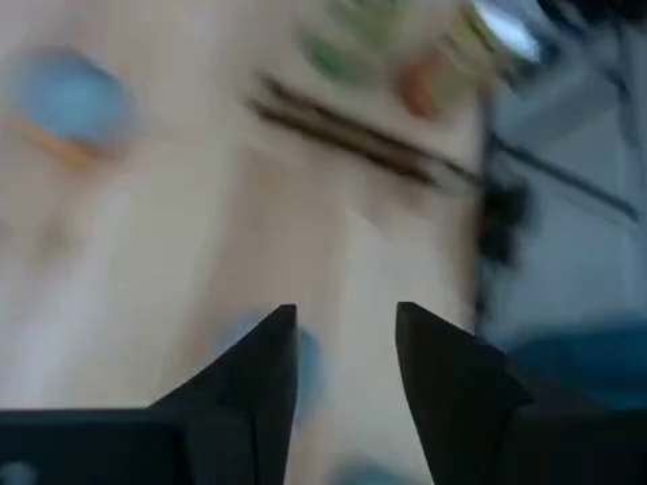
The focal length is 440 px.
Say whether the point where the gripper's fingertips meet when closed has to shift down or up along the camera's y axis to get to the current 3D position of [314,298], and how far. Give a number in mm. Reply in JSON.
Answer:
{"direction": "down", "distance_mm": 24}

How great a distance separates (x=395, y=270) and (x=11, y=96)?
12.57 inches

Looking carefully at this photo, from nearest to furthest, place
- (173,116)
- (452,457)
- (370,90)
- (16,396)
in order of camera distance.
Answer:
(452,457), (16,396), (173,116), (370,90)

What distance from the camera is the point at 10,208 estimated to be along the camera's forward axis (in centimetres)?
27.6

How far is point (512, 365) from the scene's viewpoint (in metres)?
0.072

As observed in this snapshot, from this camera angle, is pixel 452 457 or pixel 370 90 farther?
pixel 370 90

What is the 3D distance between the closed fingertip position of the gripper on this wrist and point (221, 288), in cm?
22.2

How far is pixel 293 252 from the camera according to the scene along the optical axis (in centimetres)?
34.7

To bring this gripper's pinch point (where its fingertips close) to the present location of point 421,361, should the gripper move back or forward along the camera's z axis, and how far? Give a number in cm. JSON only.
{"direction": "back", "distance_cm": 2.1}

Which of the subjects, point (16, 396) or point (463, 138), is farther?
point (463, 138)

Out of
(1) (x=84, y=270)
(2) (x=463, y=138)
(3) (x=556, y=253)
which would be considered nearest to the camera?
(1) (x=84, y=270)

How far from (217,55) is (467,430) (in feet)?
1.230

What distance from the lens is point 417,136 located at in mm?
374

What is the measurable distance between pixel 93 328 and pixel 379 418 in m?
0.216

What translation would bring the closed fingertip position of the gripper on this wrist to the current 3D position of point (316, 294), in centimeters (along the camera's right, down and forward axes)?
(-1.2, 2.1, 23.5)

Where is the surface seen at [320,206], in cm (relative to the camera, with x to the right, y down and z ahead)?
(-0.3, -3.0, 36.9)

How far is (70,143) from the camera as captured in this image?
284 mm

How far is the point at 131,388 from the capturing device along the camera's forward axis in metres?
0.275

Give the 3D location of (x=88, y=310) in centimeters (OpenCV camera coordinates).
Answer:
(-15.4, 4.5, 27.8)

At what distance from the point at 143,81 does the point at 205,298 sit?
0.179m

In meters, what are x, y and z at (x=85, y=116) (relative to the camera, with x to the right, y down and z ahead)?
(-0.160, -0.085, 0.286)

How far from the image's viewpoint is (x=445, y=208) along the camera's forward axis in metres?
0.423

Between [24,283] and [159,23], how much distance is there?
23.4cm

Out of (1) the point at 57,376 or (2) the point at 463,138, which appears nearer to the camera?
(1) the point at 57,376

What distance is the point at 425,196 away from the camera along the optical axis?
1.370ft

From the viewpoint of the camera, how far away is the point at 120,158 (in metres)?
0.314

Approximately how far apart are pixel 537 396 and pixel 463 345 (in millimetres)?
19
